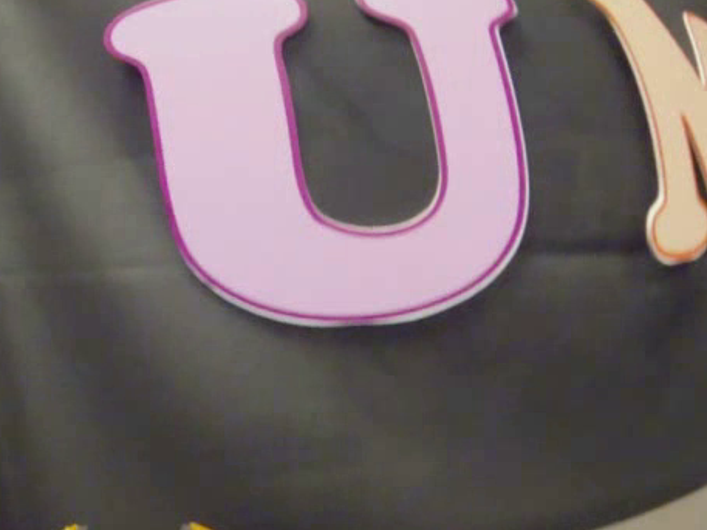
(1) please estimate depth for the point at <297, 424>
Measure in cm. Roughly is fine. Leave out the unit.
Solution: 31
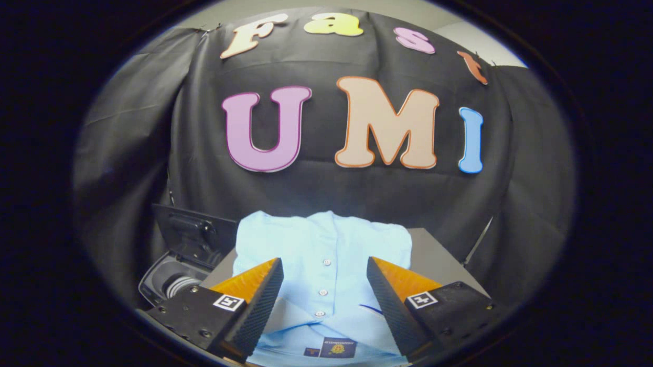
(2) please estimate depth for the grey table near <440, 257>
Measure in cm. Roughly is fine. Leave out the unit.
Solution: 19
